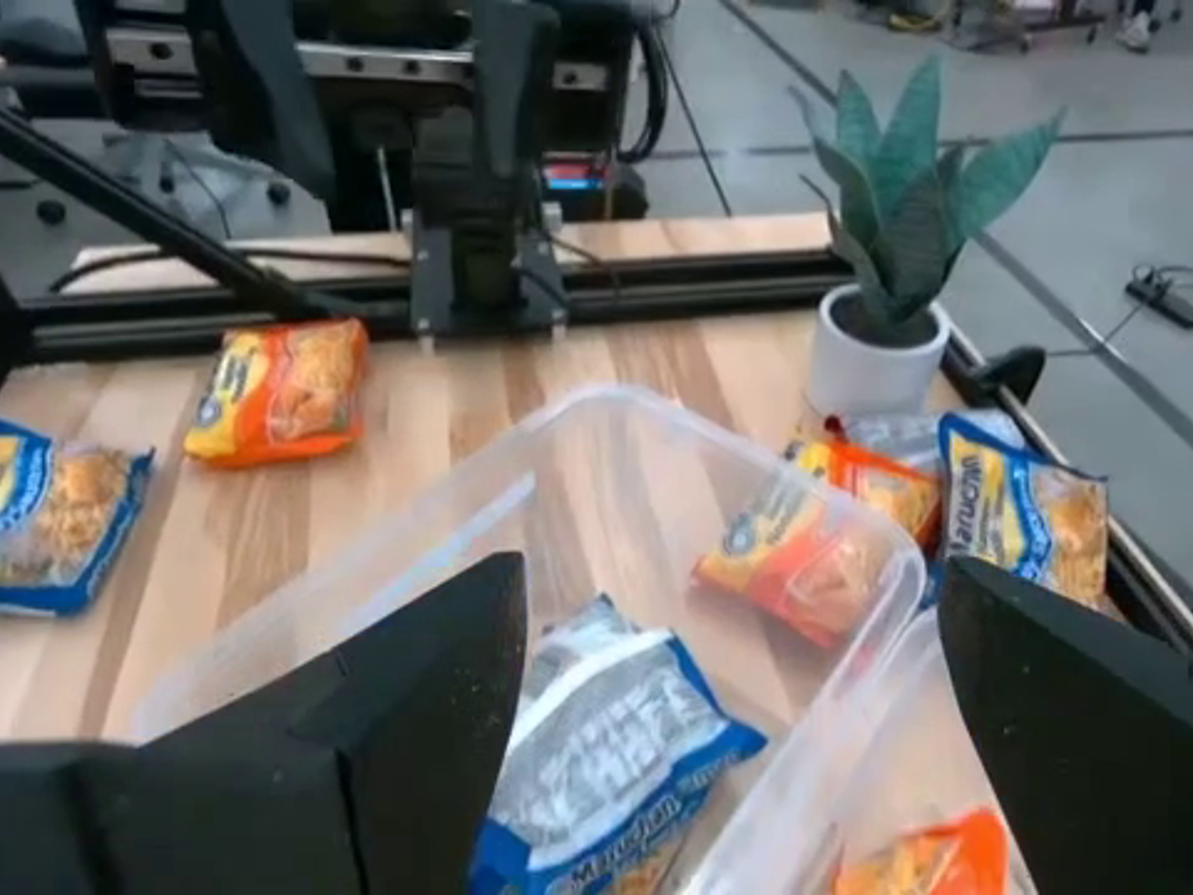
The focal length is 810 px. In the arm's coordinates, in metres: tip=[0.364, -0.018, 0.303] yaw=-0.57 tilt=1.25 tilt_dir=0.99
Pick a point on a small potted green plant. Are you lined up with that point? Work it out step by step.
Small potted green plant: at (925, 197)
Where the gripper would land if lowered vertically: below the picture
Error right in the picture ≈ 0.152 m
Error up in the picture ≈ 0.406 m
Picture right, in the arm's axes = (cos(yaw), sin(yaw)) = (cos(-0.57), sin(-0.57)) = (0.842, -0.540)
Picture up, in the arm's axes = (-sin(yaw), cos(yaw)) = (0.540, 0.842)
Move = error right × picture right + error up × picture up = 0.152 × (0.842, -0.540) + 0.406 × (0.540, 0.842) = (0.347, 0.260) m
New position = tip + move = (0.364, -0.018) + (0.347, 0.260) = (0.711, 0.242) m
Distance to move = √(0.347² + 0.260²) = 0.434 m
Lined up (within 0.02 m)? 0.434 ≥ 0.02, so no
